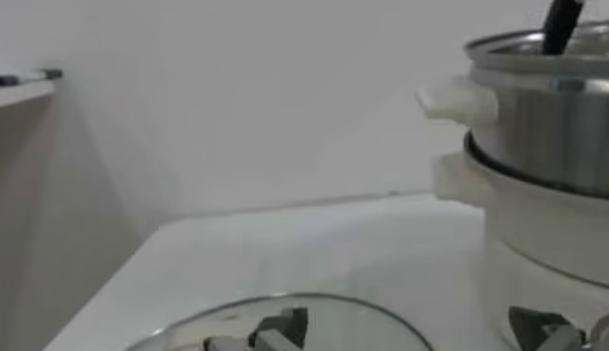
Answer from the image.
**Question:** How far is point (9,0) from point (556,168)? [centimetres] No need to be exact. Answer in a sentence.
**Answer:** That's roughly 68 centimeters.

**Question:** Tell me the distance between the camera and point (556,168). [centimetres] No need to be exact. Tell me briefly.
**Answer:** Roughly 26 centimeters.

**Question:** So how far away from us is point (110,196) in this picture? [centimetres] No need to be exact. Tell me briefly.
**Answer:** Depth: 75 centimeters.

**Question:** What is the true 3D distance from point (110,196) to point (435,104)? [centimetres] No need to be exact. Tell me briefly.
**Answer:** 56 centimeters

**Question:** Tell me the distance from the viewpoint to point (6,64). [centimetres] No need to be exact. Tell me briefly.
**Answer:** Maybe 70 centimeters.

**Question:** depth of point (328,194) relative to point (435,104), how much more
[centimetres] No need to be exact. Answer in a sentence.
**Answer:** It's 40 centimeters farther away.

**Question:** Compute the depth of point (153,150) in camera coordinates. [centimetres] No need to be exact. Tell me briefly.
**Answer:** Estimated at 72 centimeters.

